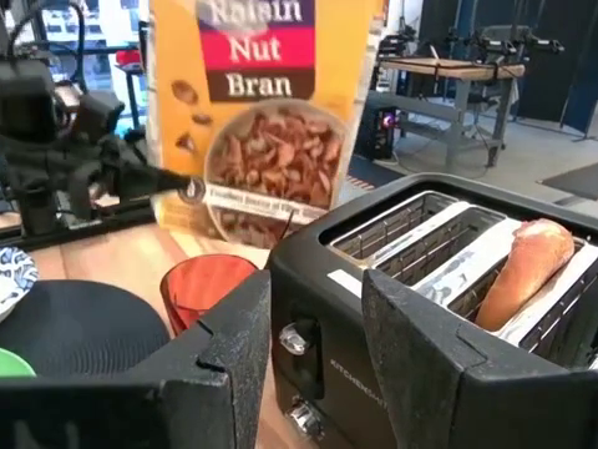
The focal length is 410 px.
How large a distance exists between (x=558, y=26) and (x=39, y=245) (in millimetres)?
5048

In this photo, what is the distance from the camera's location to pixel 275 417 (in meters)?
0.368

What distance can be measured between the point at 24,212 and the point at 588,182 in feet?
12.724

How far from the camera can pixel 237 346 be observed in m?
0.066

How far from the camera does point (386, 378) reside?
3.48 inches

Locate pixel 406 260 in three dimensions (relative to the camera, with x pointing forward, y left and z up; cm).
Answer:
(32.6, -8.6, -2.8)

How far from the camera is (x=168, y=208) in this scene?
1.604 ft

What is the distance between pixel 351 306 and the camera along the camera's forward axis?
0.251 m

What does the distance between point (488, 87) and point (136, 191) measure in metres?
4.003

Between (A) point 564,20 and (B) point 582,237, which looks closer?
(B) point 582,237

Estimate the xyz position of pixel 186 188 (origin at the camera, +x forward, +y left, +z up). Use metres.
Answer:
(0.472, 0.132, 0.042)

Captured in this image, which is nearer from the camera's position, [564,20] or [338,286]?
[338,286]

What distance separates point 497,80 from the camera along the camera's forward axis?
3.451 metres

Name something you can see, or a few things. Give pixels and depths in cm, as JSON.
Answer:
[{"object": "tan bagel", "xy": [526, 270], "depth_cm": 25.9}]

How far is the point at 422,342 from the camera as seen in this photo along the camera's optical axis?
2.75 inches

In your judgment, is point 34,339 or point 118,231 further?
point 118,231

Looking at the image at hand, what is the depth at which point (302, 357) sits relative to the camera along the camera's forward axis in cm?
30.1

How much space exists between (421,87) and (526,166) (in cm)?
116.8
